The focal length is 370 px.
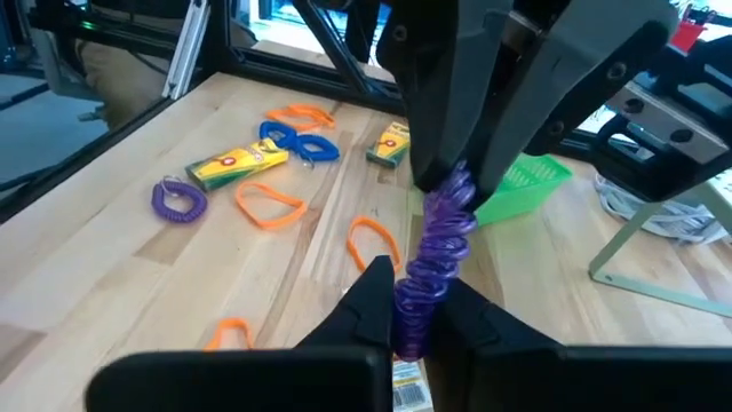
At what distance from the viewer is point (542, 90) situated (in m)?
0.089

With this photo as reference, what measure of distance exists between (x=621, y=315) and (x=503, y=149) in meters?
0.339

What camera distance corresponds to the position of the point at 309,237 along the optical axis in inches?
13.05

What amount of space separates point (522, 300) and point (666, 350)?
313 mm

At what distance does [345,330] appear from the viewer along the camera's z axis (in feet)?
0.207

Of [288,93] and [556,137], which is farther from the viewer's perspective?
[288,93]

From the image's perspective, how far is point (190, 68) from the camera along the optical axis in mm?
491

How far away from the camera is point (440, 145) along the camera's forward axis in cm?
7.6

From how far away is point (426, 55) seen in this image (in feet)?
0.390

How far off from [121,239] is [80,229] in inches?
1.34

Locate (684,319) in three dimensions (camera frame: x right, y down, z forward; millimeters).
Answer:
(290, 107, 342)

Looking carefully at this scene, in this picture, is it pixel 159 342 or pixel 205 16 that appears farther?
pixel 205 16

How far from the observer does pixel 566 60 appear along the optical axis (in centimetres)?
9.4

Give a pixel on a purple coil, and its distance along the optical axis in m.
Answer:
(177,200), 0.333 m

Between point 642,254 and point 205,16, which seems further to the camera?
point 205,16

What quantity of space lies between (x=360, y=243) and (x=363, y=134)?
200 millimetres

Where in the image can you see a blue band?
(305, 144)

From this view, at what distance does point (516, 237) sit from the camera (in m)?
0.388

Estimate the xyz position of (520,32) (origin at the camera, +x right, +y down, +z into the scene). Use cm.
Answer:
(4.8, -5.6, 11.9)
